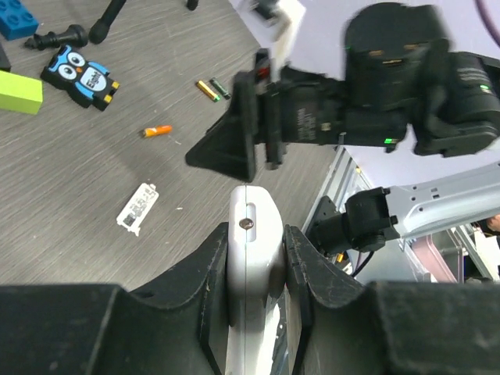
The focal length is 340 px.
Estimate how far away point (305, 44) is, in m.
0.72
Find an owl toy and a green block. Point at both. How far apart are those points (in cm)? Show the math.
Owl toy: at (76, 76), depth ≈ 36.6 cm
Green block: at (5, 90), depth ≈ 30.3 cm
Offset across the image ≈ 4.5 cm
Depth offset = 36.6 - 30.3 = 6.3 cm
Distance = √(offset across the image² + depth offset²) = √(4.5² + 6.3²) = 7.7 cm
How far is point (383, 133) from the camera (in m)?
0.29
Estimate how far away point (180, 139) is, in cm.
46.4
